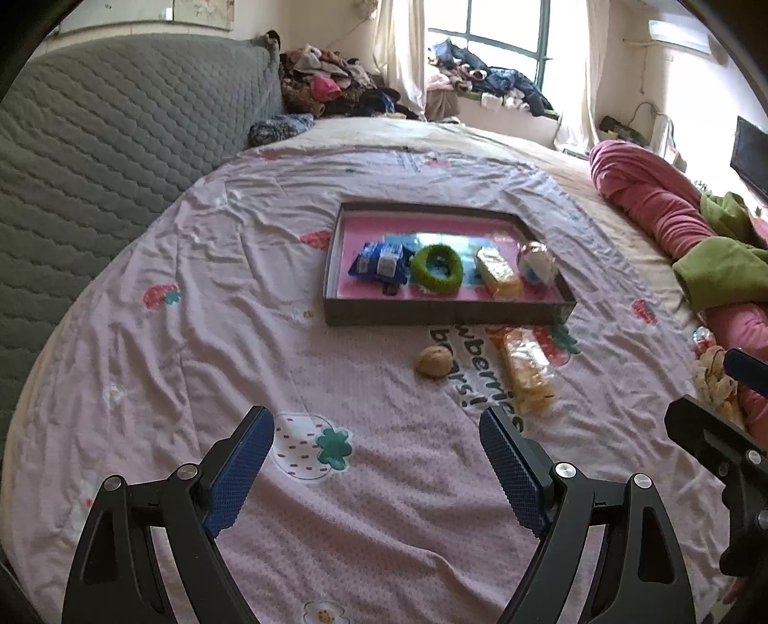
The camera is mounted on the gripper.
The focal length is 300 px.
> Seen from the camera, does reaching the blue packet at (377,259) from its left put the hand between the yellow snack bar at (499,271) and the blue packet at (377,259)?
No
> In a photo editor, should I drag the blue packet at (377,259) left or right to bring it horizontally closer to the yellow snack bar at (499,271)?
Right
